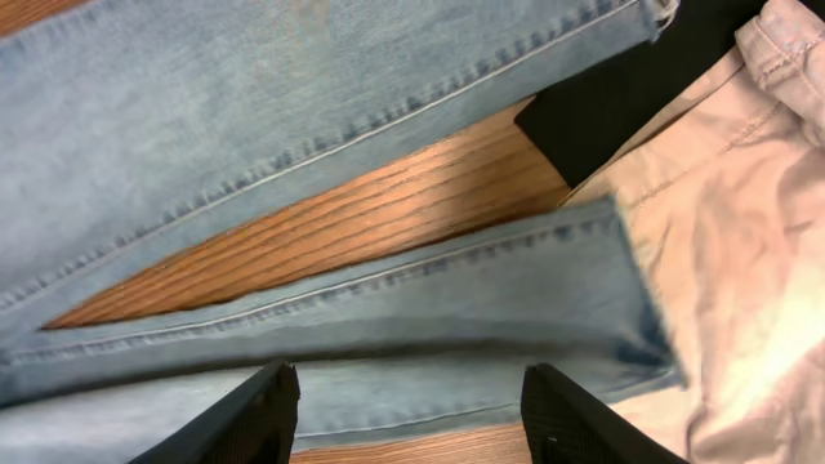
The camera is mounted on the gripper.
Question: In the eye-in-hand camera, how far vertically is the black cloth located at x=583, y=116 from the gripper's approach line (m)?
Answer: 0.030 m up

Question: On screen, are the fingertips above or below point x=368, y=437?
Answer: above

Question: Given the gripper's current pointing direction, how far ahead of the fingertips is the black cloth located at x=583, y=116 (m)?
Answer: 0.180 m

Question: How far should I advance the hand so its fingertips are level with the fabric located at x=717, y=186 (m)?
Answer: 0.148 m

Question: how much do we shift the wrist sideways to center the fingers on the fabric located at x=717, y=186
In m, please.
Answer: 0.170 m to the right

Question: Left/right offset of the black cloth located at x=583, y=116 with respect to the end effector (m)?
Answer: 0.101 m to the right

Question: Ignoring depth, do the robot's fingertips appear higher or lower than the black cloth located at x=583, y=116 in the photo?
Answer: lower

